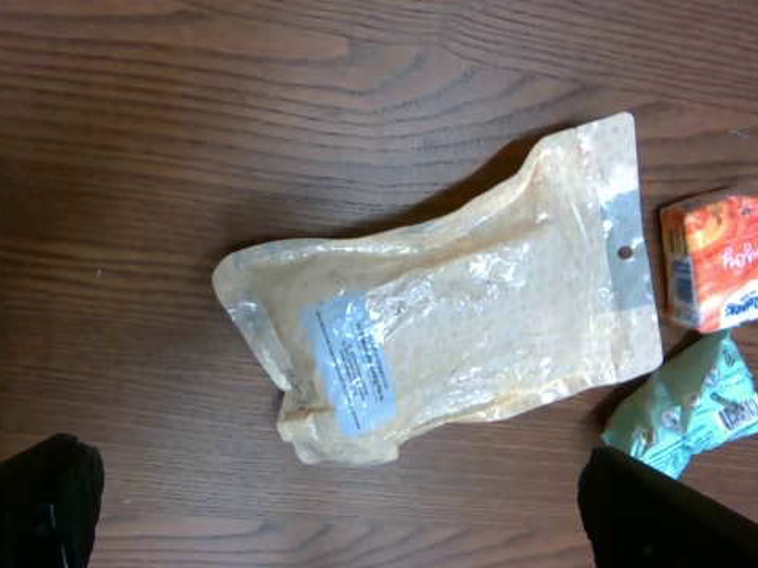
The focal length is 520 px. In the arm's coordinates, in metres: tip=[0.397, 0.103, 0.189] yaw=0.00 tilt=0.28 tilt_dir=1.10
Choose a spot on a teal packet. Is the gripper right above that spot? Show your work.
Teal packet: pixel (697, 409)
Going straight down, the gripper lands at: (291, 284)
Offset right in the picture ≈ 0.236 m
Offset up in the picture ≈ -0.080 m
Picture right, in the arm's axes = (cos(yaw), sin(yaw)) = (cos(0.00), sin(0.00)) = (1.000, 0.000)
Picture up, in the arm's axes = (-sin(yaw), cos(yaw)) = (0.000, 1.000)
Move = offset right × picture right + offset up × picture up = 0.236 × (1.000, 0.000) + (-0.080) × (0.000, 1.000) = (0.236, -0.080) m
Target = tip + move = (0.397, 0.103) + (0.236, -0.080) = (0.633, 0.023) m
Length of the move = √(0.236² + (-0.080)²) = 0.249 m
Lined up (within 0.02 m)? 0.249 ≥ 0.02, so no
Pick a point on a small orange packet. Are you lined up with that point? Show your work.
Small orange packet: pixel (720, 231)
Going straight down, the gripper lands at: (291, 284)
Offset right in the picture ≈ 0.237 m
Offset up in the picture ≈ 0.024 m
Picture right, in the arm's axes = (cos(yaw), sin(yaw)) = (cos(0.00), sin(0.00)) = (1.000, 0.000)
Picture up, in the arm's axes = (-sin(yaw), cos(yaw)) = (0.000, 1.000)
Move = offset right × picture right + offset up × picture up = 0.237 × (1.000, 0.000) + 0.024 × (0.000, 1.000) = (0.237, 0.024) m
Target = tip + move = (0.397, 0.103) + (0.237, 0.024) = (0.634, 0.127) m
Length of the move = √(0.237² + 0.024²) = 0.238 m
Lined up (within 0.02 m)? 0.238 ≥ 0.02, so no
